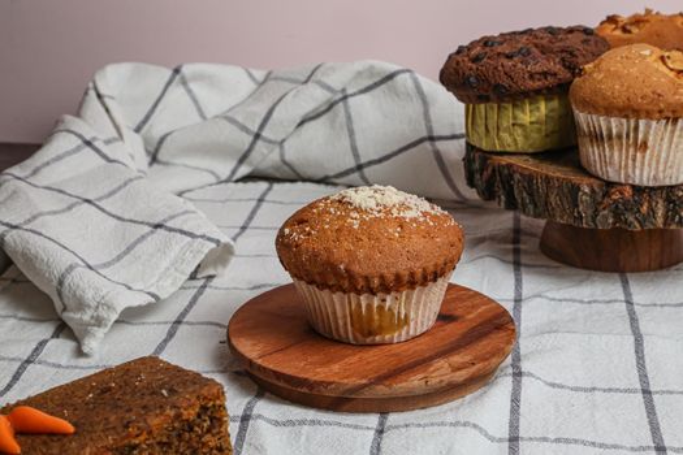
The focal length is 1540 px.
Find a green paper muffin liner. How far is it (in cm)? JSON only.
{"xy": [522, 125], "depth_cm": 80.5}
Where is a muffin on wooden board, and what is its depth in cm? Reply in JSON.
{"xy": [371, 263], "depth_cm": 67.3}
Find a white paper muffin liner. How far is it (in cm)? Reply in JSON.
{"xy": [374, 312], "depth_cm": 68.7}
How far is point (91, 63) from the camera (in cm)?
106.2
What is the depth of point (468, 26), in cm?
99.3
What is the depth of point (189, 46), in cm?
104.8
